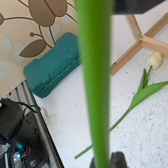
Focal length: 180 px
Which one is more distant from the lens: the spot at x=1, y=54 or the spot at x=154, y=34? The spot at x=1, y=54.
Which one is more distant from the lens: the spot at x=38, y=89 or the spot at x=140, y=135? The spot at x=38, y=89.
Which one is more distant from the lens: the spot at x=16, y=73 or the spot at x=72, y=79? The spot at x=16, y=73.
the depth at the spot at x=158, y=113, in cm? 38.6 cm.
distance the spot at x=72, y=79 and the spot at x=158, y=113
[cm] 32.9 cm.
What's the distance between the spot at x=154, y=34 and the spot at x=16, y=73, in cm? 56.3 cm.
